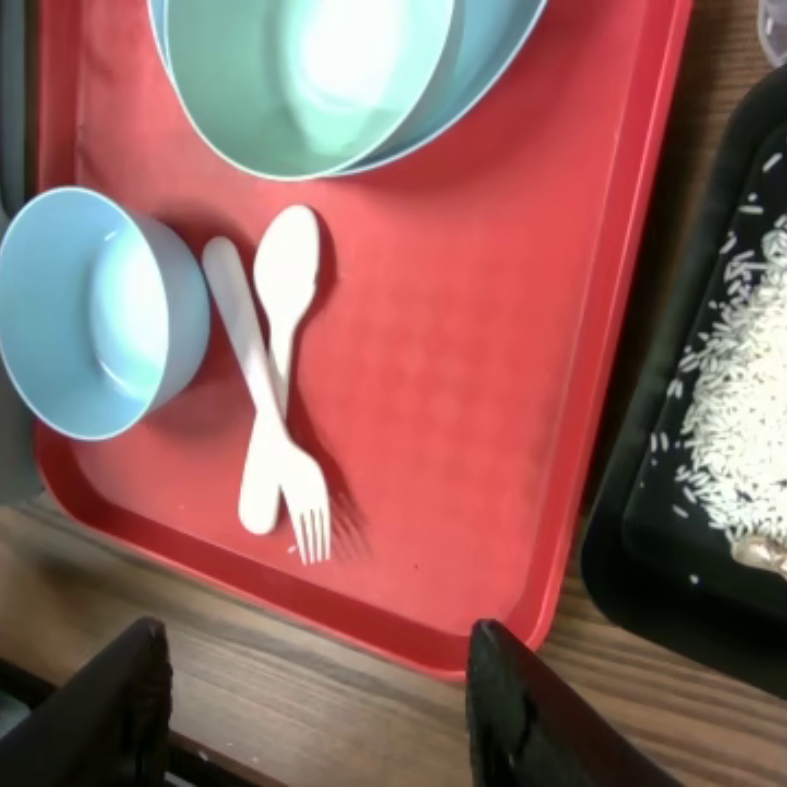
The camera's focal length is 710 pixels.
Q1. Report the distance the white fork located at [302, 477] lies ahead of the fingertips along the gripper's heading.
A1. Around 21.2 centimetres.

Q2. 50 centimetres forward along the gripper axis — would that still leave it short of the teal bowl located at [101, 318]? Yes or no?
A2. No.

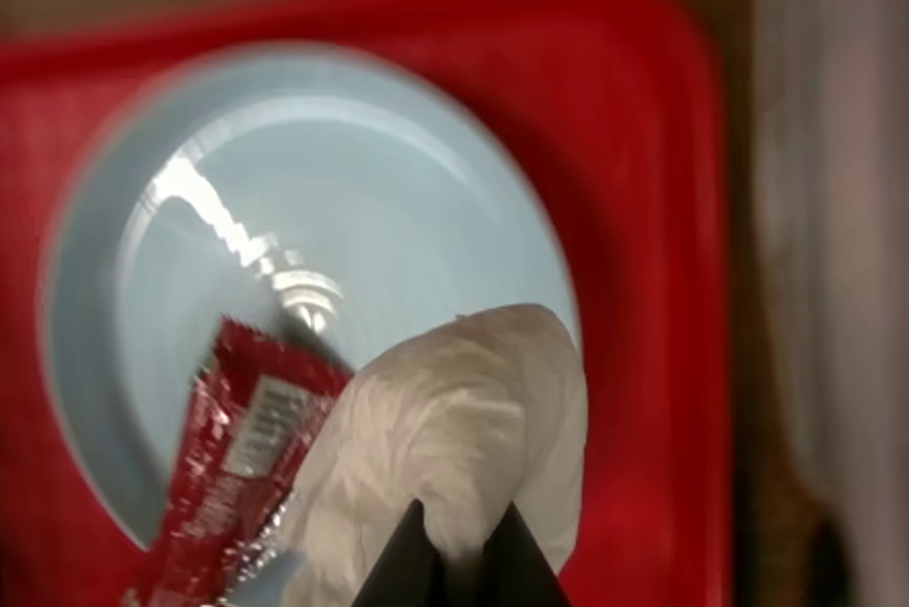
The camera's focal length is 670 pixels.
Q3. Report the distance the plate located at [299, 192] lies ahead of the fingertips along the gripper's heading.
A3. Around 14.1 centimetres.

Q4. 27 centimetres forward along the gripper axis — would that still leave it short of the red wrapper located at [268, 385]? Yes or no?
A4. No.

